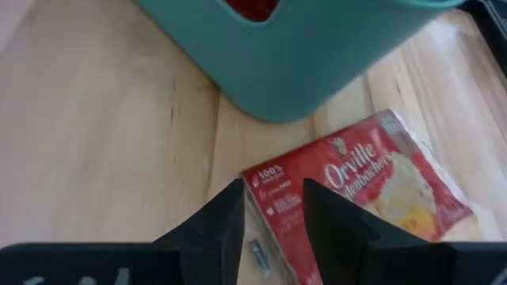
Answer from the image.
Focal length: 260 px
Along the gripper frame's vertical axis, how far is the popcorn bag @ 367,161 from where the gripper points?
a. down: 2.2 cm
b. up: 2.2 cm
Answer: a. down: 2.2 cm
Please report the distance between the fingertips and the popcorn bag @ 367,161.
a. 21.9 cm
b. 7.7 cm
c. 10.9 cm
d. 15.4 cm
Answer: c. 10.9 cm
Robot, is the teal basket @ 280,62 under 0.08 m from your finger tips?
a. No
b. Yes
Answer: b. Yes
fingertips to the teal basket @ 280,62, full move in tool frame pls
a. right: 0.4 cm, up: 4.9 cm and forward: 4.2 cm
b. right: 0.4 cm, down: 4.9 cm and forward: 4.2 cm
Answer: a. right: 0.4 cm, up: 4.9 cm and forward: 4.2 cm
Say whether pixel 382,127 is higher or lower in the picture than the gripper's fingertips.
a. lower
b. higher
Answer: b. higher
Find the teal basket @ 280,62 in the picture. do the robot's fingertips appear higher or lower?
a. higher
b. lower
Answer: b. lower
